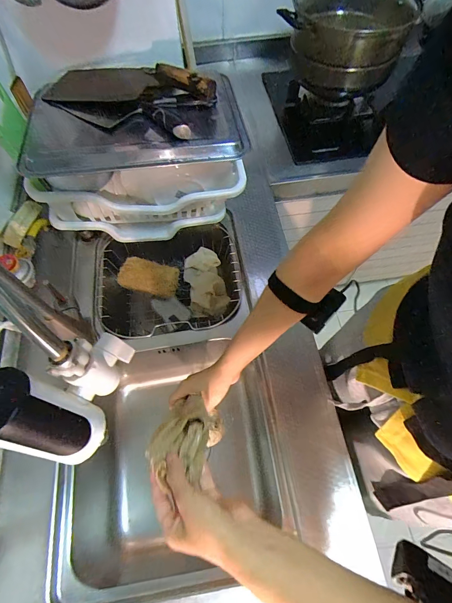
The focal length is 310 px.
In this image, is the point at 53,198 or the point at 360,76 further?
the point at 360,76

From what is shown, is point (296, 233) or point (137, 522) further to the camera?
point (296, 233)

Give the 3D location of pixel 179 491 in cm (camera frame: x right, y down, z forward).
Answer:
(-4.9, 19.8, 32.2)

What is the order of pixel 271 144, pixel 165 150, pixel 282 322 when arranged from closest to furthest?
pixel 282 322
pixel 165 150
pixel 271 144

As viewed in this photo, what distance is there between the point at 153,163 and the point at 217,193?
0.474 feet

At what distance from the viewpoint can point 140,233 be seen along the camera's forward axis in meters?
0.74

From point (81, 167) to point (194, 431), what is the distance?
1.541 feet

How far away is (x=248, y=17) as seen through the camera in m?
1.00

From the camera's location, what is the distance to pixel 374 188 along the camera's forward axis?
0.30 metres

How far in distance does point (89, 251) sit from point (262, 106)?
0.68m

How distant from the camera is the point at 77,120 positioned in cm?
57.3

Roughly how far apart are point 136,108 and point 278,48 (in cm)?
65.8

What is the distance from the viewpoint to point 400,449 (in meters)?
0.39

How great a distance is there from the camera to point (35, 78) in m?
0.68

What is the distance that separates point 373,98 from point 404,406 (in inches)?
34.77

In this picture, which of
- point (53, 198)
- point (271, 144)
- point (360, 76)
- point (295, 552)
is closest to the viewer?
point (295, 552)

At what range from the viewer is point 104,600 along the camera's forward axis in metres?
0.48

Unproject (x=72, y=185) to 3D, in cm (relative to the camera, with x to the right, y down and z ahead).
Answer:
(-30.0, -22.6, 60.2)

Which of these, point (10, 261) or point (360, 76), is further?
point (360, 76)

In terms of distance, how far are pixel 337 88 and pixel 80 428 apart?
0.94 metres

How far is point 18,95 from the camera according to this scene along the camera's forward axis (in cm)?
70.1

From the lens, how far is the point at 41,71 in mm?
657

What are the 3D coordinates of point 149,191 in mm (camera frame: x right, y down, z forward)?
(-158, -227, 639)
